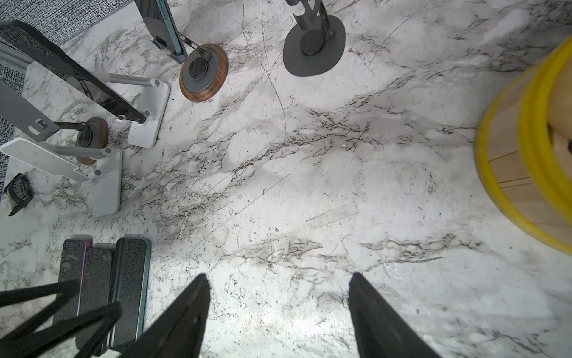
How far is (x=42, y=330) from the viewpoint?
147mm

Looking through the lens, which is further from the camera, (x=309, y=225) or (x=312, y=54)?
(x=312, y=54)

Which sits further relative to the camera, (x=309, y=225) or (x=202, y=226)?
(x=202, y=226)

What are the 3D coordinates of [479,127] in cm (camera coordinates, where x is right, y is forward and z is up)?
(18.9, 18.7, 3.9)

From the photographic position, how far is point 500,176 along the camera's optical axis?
0.536ft

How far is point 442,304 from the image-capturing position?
0.589ft

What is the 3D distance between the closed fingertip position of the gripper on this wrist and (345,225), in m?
0.145

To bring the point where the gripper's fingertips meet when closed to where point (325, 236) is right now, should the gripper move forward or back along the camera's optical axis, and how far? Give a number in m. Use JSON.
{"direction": "forward", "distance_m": 0.129}

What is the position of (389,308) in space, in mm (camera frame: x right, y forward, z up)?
(39, 71, -45)

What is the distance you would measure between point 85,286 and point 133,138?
9.68 inches

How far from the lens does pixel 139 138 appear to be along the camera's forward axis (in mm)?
348

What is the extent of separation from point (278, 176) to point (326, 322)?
157mm

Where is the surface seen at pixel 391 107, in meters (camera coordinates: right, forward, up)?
(0.125, 0.221, 0.066)

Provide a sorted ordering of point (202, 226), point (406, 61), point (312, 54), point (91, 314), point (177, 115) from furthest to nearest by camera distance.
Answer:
point (177, 115) > point (202, 226) > point (312, 54) > point (406, 61) > point (91, 314)

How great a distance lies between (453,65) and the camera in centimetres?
20.6

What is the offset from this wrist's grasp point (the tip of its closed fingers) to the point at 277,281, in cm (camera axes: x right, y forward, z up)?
(0.1, 14.0, -6.9)

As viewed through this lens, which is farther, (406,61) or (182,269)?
(182,269)

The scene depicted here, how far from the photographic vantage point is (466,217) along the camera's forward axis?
7.21 inches

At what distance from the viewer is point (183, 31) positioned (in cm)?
36.5

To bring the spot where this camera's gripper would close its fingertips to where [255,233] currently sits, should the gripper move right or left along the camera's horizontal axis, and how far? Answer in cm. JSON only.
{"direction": "left", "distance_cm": 2.7}

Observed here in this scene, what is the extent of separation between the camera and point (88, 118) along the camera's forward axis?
417 mm

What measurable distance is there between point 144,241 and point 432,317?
36.6cm

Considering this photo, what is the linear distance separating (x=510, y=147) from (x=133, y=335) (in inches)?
18.24

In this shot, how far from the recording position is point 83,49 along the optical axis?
1.596ft

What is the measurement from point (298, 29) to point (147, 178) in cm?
31.9

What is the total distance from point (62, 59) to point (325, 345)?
1.334ft

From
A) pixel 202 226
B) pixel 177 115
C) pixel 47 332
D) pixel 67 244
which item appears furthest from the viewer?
pixel 67 244
